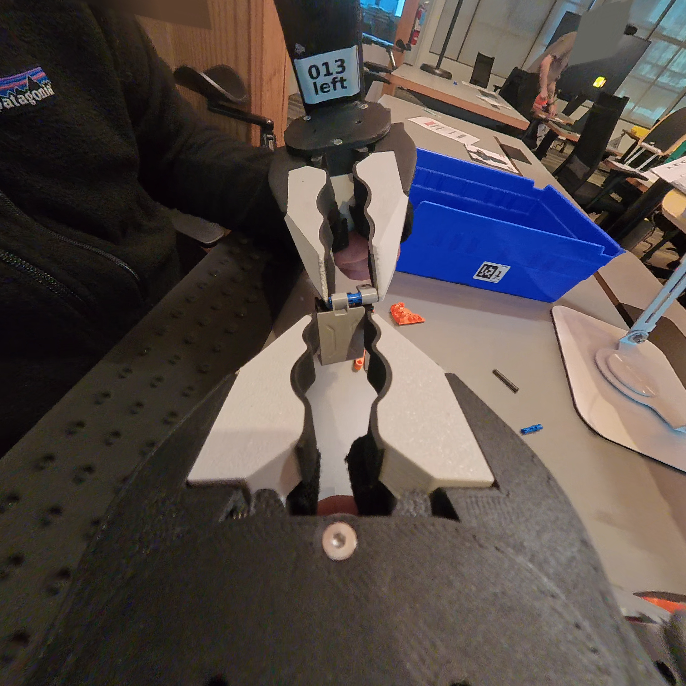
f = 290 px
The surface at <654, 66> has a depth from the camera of 4.491m.
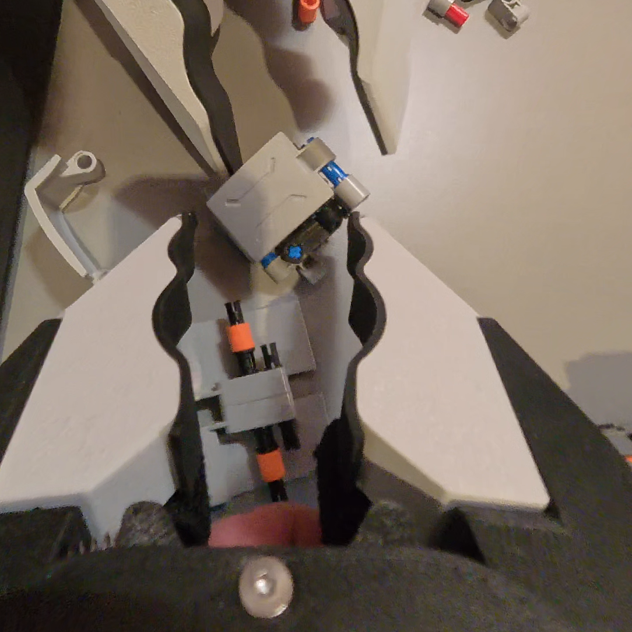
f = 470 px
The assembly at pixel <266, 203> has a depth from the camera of 0.134m.
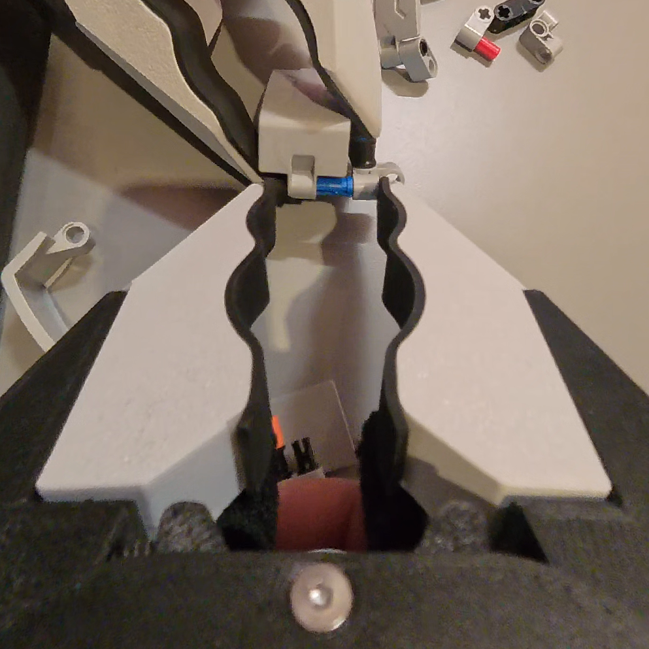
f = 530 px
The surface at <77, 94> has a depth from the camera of 0.160m.
